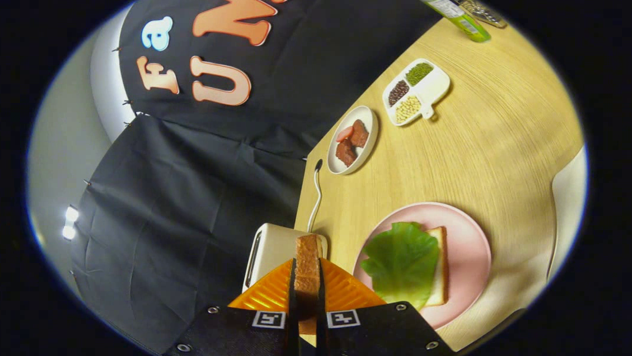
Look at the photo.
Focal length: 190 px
Question: Camera distance of the leafy greens at [402, 263] (cm)?
Answer: 19.1 cm

Question: Camera distance of the toaster at [273, 250] (cm)?
Answer: 33.6 cm

Question: Camera distance of the bread slice at [308, 265] (cm)?
Answer: 11.1 cm

Question: Camera distance of the spot at [221, 203] (cm)?
Answer: 96.2 cm

Question: Camera distance of the spot at [424, 212] (cm)?
Answer: 20.3 cm

Question: Camera distance of the spot at [299, 115] (cm)?
Answer: 88.2 cm

Question: Find the real distance, not the image one, between the leafy greens at [402, 263] and the bread slice at [308, 265]. (Unit: cm)
Answer: 14.4 cm

Question: The spot at [198, 156] or the spot at [438, 175], which one's closer?
Answer: the spot at [438, 175]

